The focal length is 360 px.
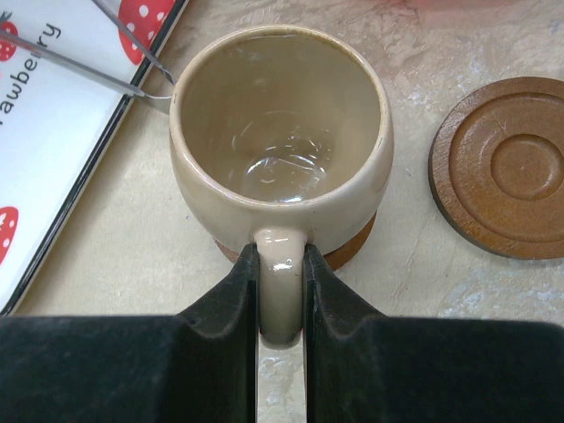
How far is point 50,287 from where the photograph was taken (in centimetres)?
24.9

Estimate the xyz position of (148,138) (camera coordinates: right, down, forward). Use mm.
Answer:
(-95, -52, 256)

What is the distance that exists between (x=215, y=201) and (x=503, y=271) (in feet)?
0.58

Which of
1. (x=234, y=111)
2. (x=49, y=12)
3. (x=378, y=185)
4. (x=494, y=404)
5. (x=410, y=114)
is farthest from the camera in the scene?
(x=49, y=12)

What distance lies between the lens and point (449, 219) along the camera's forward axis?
213 millimetres

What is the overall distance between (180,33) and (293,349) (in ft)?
0.78

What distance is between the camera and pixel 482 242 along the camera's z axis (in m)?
0.20

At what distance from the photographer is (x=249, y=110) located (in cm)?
18.5

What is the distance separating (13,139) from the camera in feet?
0.89

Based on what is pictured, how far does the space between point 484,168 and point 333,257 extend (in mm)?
104

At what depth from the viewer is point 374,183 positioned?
135 millimetres

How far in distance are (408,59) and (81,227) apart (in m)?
0.25

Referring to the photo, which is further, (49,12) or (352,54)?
(49,12)

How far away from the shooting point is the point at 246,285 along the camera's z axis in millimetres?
99

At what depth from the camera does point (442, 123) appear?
0.721 ft

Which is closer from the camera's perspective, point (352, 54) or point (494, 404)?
point (494, 404)

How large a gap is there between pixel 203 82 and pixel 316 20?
0.14 m

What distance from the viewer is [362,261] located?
0.725ft

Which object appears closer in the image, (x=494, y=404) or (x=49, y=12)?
(x=494, y=404)

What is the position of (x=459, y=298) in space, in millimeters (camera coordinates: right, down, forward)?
(105, 52, 209)

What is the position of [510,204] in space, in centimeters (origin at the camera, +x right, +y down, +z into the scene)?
(13.3, -0.4, 20.5)

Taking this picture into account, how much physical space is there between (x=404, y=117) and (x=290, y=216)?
0.478 ft

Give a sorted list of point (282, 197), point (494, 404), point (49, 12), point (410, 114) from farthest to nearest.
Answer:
point (49, 12) → point (410, 114) → point (282, 197) → point (494, 404)
